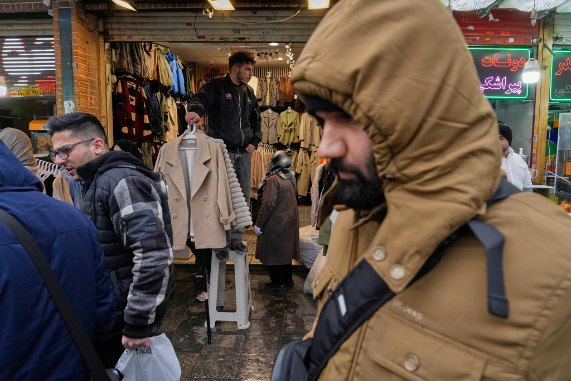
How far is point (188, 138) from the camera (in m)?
2.985
